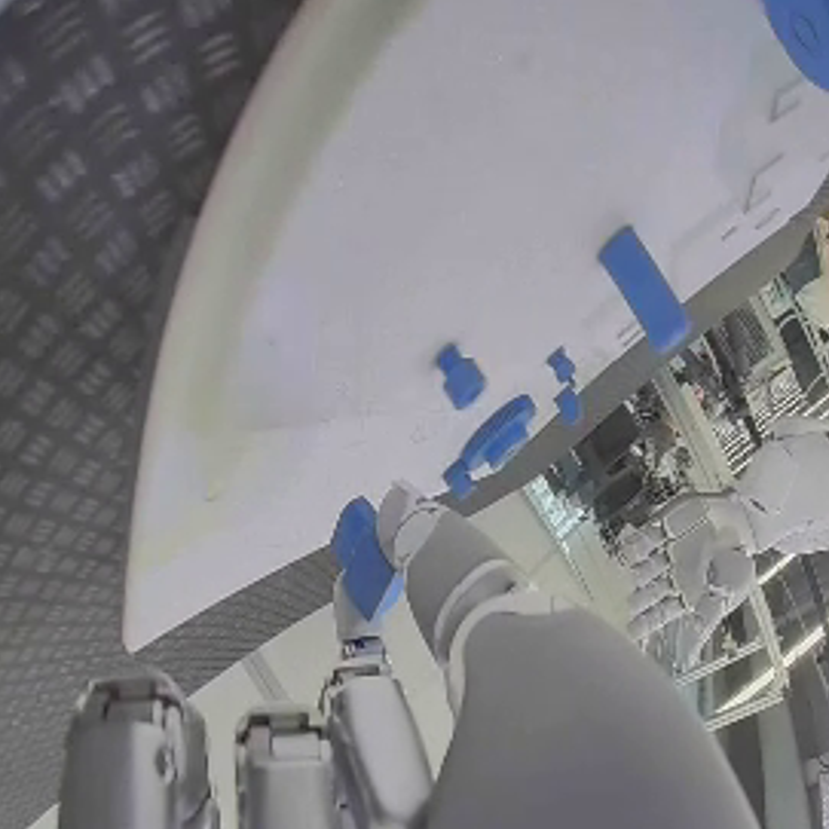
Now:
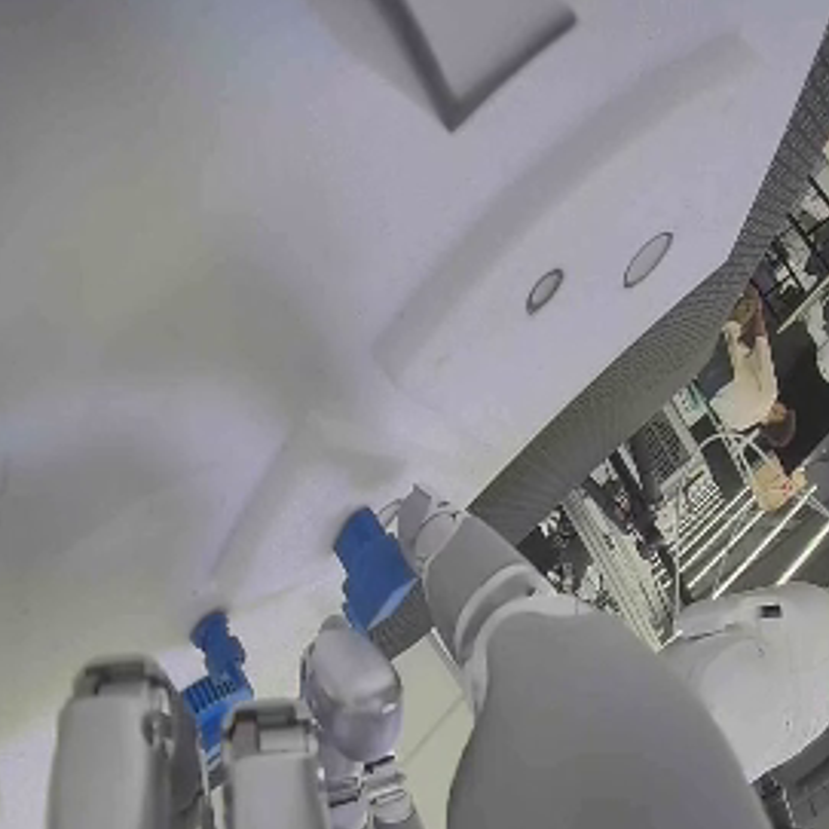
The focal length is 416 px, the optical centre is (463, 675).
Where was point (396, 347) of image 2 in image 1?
[675, 246]
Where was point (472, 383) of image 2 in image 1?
[683, 265]
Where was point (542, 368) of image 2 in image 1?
[707, 262]
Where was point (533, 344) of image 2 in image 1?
[709, 250]
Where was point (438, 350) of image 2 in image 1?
[683, 249]
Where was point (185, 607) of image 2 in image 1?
[561, 334]
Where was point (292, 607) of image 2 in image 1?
hidden
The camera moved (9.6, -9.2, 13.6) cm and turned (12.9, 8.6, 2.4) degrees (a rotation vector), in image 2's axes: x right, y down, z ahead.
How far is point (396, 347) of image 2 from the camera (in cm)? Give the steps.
Same point in image 1: (675, 246)
Lens distortion: too large to triangulate
Estimated depth ≈ 8.2 cm
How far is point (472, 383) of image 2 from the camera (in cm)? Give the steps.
Same point in image 1: (683, 265)
Lens distortion: too large to triangulate
Estimated depth ≈ 11.8 cm
